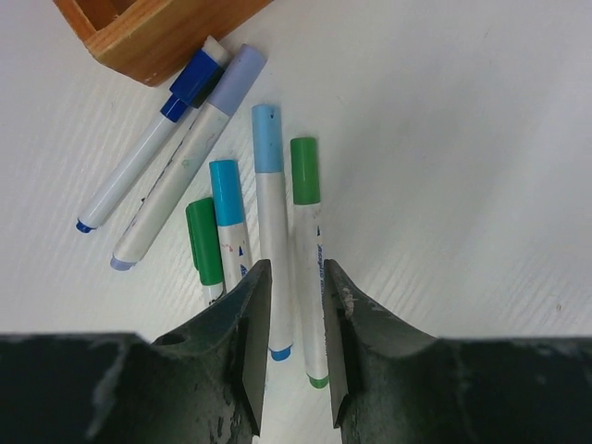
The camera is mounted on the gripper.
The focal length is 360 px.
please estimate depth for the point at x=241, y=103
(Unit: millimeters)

169 millimeters

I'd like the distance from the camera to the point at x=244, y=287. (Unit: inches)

4.4 inches

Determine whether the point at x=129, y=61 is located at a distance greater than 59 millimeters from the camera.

yes

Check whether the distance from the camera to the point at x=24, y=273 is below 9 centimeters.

no

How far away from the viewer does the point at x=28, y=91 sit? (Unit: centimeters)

17.2 centimeters

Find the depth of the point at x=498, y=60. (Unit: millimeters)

162 millimeters

